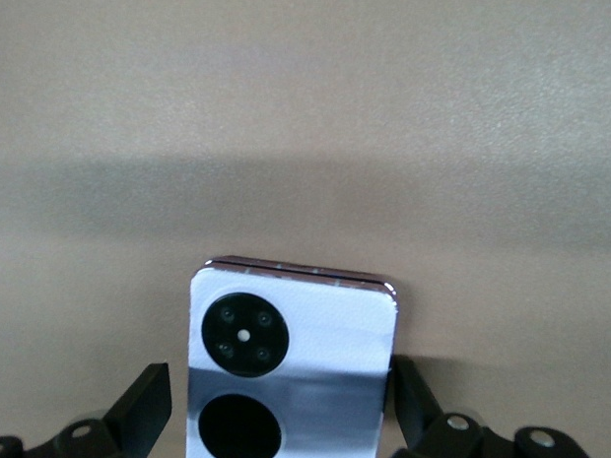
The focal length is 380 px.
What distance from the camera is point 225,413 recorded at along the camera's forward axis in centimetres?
14.0

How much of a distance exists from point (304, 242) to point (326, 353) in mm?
40

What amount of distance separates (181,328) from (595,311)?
6.04 inches

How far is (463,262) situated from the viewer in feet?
0.438

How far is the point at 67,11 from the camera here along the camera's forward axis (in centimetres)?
13.9

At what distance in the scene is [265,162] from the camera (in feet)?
0.453

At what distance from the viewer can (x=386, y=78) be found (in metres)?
0.127

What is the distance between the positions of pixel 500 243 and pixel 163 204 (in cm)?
12.4

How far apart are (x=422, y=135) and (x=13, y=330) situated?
19.0 centimetres

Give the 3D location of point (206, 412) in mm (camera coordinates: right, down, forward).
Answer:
(-37, 68, 141)

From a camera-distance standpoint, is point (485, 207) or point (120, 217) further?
point (120, 217)

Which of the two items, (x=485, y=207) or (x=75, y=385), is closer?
(x=485, y=207)

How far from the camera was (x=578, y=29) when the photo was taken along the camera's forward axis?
116 millimetres

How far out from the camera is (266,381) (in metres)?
0.135

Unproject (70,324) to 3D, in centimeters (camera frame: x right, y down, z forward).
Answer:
(-10.1, 4.1, 16.3)

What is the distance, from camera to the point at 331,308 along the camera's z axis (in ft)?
0.419

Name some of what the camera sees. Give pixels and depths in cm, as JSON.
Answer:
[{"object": "phone", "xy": [291, 372], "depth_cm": 13.3}]
